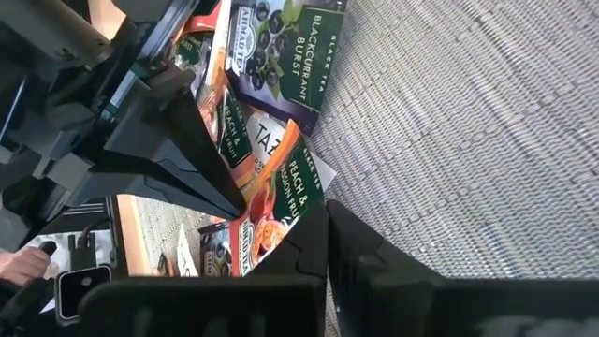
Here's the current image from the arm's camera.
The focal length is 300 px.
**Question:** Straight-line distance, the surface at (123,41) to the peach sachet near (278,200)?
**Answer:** 93 millimeters.

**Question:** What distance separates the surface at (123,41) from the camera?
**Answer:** 123 millimeters.

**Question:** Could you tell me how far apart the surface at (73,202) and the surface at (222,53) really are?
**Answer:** 111 millimeters.

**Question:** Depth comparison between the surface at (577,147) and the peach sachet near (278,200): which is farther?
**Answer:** The peach sachet near (278,200).

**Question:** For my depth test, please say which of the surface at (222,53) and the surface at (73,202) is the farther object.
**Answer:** The surface at (222,53).

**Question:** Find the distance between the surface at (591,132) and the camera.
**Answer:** 77 millimeters.

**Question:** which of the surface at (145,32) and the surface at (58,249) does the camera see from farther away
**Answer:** The surface at (58,249).

